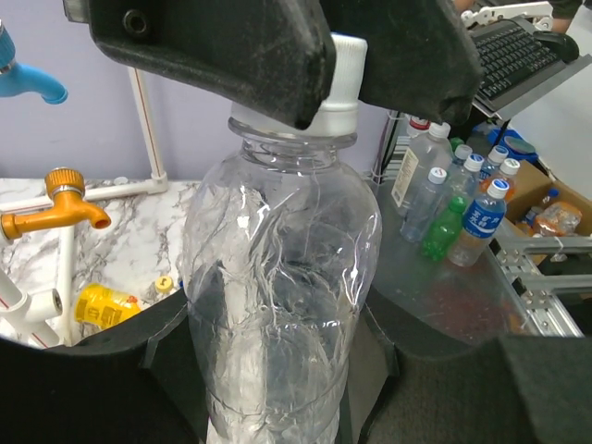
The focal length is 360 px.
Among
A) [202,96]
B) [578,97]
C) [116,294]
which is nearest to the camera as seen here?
[116,294]

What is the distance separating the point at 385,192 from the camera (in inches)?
36.92

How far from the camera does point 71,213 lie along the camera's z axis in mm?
390

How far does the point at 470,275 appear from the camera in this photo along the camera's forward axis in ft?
2.548

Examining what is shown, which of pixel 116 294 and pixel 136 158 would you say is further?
pixel 136 158

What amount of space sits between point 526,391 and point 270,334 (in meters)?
0.064

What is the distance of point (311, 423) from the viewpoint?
10.3cm

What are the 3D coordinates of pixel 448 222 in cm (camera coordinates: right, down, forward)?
(29.7, -0.8, 72.0)

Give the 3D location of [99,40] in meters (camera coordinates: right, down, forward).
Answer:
(-0.053, -0.049, 0.094)

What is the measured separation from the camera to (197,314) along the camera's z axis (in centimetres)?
9.2

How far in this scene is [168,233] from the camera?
77.2cm

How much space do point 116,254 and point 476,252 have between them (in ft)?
2.414

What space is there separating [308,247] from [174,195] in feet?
2.705

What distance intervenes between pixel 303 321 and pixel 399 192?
82.5 cm

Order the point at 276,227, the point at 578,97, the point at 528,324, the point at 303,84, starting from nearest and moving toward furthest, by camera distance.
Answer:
the point at 303,84, the point at 276,227, the point at 528,324, the point at 578,97

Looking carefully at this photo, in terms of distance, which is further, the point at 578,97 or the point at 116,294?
the point at 578,97

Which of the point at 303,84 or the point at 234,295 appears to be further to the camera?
the point at 234,295

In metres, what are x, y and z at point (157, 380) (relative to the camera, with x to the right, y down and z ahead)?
(-0.027, 0.029, 0.068)

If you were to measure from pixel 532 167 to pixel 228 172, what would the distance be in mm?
1575

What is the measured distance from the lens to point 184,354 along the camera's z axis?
0.087 meters

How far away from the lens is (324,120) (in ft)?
0.264

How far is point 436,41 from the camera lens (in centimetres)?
6.6

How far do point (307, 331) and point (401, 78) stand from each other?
6.1cm
